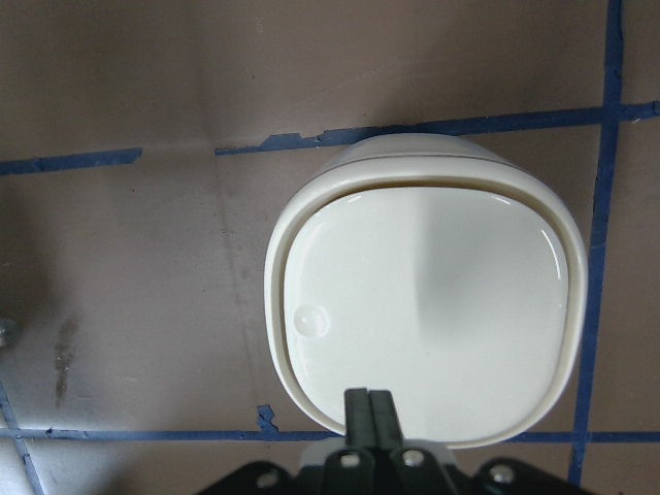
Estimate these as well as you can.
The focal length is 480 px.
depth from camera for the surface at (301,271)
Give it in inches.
8 in
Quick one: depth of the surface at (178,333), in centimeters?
38 cm
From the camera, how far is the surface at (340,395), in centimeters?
21 cm
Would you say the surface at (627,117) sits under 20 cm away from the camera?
nope
